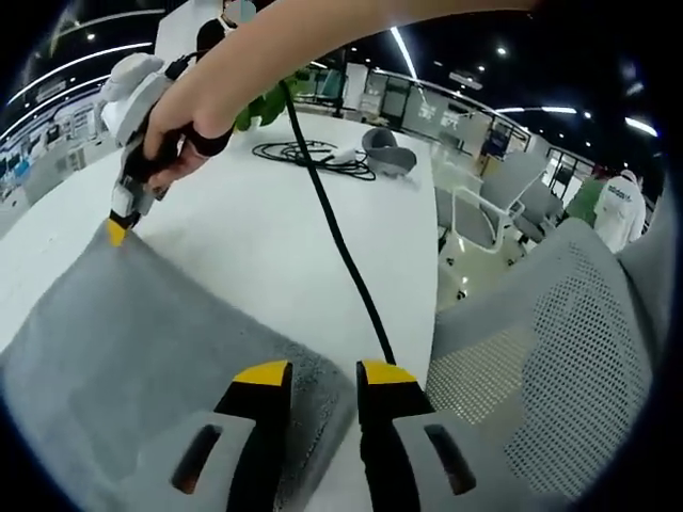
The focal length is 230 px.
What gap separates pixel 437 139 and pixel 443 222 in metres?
5.312

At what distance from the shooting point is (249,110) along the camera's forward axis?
41.4 centimetres

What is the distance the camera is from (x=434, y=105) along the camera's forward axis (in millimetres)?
4388

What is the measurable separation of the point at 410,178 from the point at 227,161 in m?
0.440

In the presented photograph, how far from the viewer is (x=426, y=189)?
492mm

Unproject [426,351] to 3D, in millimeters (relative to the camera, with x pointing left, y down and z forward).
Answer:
(-81, 80, 174)

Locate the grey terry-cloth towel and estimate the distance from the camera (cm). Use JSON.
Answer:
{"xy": [160, 353], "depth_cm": 12.6}

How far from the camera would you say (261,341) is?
158 mm

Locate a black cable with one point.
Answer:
[331, 225]

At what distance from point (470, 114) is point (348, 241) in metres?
6.304

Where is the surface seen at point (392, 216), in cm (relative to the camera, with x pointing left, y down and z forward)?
(-9.3, -6.9, 34.7)

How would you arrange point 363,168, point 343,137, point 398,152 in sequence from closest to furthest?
point 398,152
point 363,168
point 343,137

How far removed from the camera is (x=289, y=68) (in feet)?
0.335

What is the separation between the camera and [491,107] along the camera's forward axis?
3.698 meters

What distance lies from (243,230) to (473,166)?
5664 millimetres

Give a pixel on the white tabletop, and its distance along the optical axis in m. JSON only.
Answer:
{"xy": [266, 225], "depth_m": 0.271}

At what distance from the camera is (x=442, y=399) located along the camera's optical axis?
14.0cm

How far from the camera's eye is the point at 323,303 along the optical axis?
198 millimetres

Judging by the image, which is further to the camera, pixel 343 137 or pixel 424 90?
pixel 424 90

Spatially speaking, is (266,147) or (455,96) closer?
(266,147)
